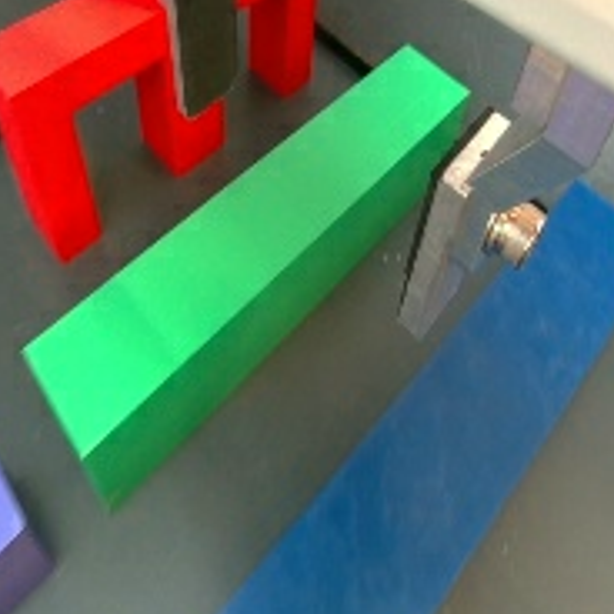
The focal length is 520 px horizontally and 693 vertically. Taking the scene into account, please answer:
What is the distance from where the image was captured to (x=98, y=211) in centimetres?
23.8

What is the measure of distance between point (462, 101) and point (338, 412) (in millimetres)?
121

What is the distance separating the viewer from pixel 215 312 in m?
0.175

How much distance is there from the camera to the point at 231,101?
28.1 centimetres

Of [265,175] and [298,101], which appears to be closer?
[265,175]

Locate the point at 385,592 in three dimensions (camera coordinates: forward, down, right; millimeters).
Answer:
(140, 56, 20)

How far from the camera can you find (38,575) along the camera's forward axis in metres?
0.161

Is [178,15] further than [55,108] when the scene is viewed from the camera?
No

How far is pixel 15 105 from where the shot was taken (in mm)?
171

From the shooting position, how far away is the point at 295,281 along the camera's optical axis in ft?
0.649

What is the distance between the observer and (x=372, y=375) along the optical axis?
0.698ft

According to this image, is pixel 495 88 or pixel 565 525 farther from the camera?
pixel 495 88

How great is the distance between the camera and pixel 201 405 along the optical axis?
189 mm

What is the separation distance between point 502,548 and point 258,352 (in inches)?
3.98

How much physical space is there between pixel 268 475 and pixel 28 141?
0.127 m

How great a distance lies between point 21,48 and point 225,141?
106 millimetres

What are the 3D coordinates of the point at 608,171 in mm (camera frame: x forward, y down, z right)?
(244, -46, 137)

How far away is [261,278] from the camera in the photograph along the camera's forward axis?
18.3 centimetres

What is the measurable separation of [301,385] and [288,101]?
0.133 meters

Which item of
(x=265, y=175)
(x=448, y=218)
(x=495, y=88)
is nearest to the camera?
(x=448, y=218)

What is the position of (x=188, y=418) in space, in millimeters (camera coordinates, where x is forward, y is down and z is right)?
(186, 30, -43)

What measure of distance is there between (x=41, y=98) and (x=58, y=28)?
0.025m

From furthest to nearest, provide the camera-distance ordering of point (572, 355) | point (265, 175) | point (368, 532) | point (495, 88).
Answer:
1. point (495, 88)
2. point (265, 175)
3. point (572, 355)
4. point (368, 532)
